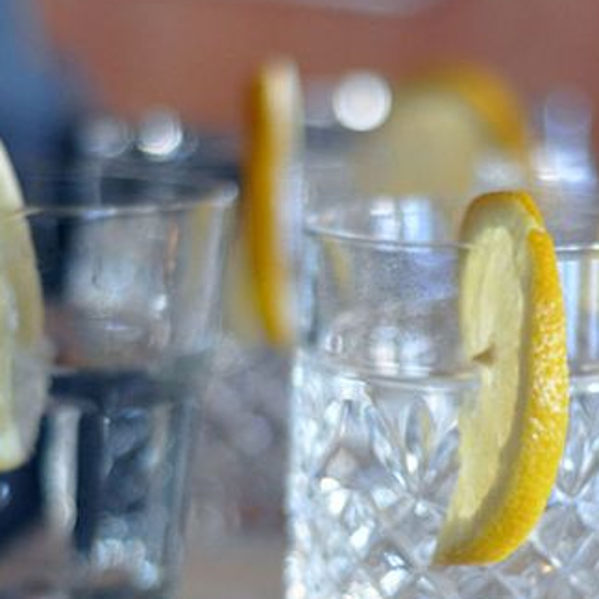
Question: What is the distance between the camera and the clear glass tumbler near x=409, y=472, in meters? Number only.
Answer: 0.509

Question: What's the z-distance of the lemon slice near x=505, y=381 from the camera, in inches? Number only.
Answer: 19.3

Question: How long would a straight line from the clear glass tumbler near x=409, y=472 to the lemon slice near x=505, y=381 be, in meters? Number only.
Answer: 0.030

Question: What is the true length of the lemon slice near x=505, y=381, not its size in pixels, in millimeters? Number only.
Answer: 64

